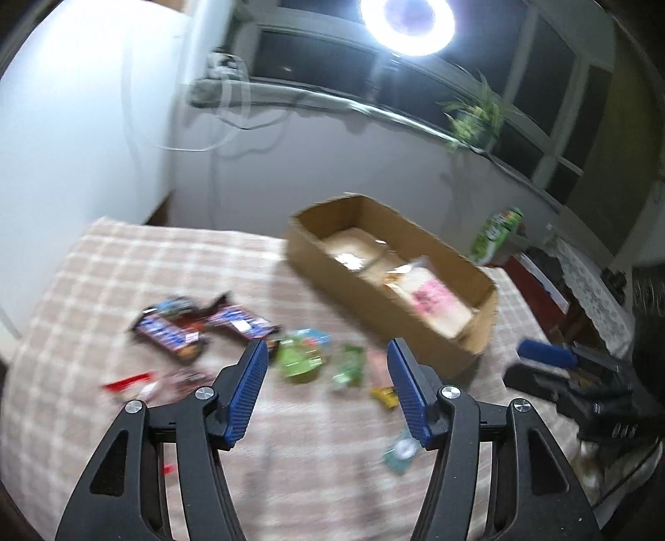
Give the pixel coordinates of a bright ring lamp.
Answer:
(405, 25)

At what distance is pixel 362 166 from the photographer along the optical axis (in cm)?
67.6

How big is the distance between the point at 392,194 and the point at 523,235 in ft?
2.037

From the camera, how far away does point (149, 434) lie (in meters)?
0.053

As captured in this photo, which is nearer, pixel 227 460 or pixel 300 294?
pixel 227 460

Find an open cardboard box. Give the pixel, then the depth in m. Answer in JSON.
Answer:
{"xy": [344, 270], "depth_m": 0.252}

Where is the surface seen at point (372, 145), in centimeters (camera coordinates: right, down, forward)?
(12.3, -36.5, 63.6)

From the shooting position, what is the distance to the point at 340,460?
16.7 centimetres

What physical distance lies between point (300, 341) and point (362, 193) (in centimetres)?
60.5

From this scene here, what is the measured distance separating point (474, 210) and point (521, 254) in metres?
0.276

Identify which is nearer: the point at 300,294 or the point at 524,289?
the point at 300,294

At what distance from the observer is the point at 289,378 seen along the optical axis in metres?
0.214

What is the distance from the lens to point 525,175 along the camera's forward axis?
1495 millimetres

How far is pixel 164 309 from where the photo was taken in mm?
205

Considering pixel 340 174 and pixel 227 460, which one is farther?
pixel 340 174

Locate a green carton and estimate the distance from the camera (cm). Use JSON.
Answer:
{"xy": [497, 235], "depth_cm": 80.6}

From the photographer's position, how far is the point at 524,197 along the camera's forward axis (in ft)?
2.554

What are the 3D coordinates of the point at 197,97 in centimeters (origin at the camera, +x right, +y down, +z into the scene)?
(-32.8, -45.1, 46.3)

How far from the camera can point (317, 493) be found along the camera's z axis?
14.1 centimetres

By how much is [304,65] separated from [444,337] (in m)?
1.423
